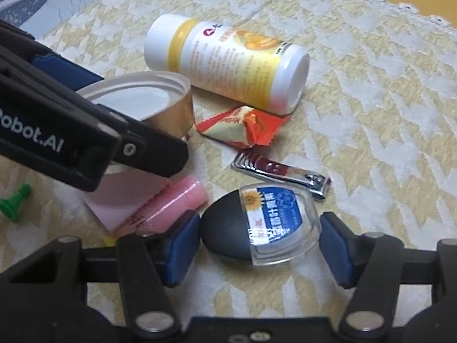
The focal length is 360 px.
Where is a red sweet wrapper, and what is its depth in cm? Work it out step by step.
Location: (242, 125)
Edges: (234, 146), (246, 106)
Size in the image = sqrt((246 - 234)^2 + (146 - 106)^2) = 42 px
Real size: about 2.5 cm
Distance from the camera = focal length * real size / size in the image = 360 * 2.5 / 42 = 21.4 cm
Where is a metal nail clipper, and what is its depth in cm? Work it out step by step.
Location: (284, 175)
Edges: (236, 155), (328, 189)
Size in the image = sqrt((328 - 236)^2 + (189 - 155)^2) = 98 px
Real size: about 5.7 cm
Distance from the camera = focal length * real size / size in the image = 360 * 5.7 / 98 = 20.9 cm
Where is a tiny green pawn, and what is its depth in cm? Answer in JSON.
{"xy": [13, 201], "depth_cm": 17.5}
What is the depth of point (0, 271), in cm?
15.6
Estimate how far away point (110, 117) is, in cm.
11.4
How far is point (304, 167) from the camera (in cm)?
20.9
